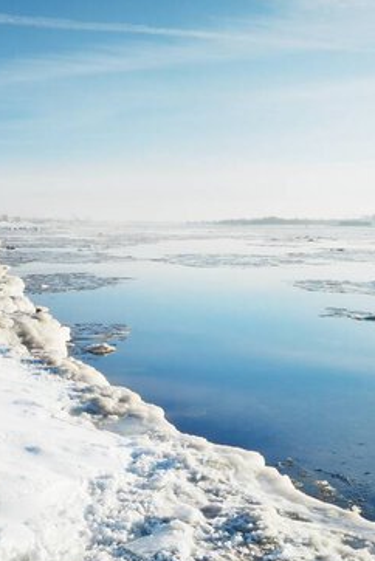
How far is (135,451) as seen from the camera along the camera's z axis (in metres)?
7.51

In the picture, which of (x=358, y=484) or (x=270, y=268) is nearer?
(x=358, y=484)

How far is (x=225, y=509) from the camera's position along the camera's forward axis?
20.3 feet

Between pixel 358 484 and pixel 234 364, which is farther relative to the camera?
pixel 234 364

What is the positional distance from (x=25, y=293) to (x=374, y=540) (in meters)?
21.4

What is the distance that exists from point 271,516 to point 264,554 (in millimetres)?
694

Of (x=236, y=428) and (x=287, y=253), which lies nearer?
(x=236, y=428)

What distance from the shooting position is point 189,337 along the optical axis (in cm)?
1787

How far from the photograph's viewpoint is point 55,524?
534 cm

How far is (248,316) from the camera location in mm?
20883

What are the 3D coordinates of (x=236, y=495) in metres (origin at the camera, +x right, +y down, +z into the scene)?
(0.49, 2.16, 6.61)

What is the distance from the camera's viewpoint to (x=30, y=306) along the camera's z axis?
18165 mm

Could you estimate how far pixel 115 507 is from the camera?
5.94 m

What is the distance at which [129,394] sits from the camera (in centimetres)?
976

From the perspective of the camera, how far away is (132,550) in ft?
17.2

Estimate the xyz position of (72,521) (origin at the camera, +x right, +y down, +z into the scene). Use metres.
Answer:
(-0.98, 2.03, 5.51)

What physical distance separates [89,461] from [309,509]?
2323mm

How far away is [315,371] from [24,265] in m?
27.3

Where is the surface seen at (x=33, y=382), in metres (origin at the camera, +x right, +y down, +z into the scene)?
(-2.41, 1.58, 9.99)

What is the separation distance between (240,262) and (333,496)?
3417 cm

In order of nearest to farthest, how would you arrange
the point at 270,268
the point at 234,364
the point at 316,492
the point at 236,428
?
the point at 316,492
the point at 236,428
the point at 234,364
the point at 270,268

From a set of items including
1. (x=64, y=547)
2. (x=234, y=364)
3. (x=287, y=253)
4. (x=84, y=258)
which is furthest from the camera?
(x=287, y=253)

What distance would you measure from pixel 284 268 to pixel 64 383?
94.7 ft
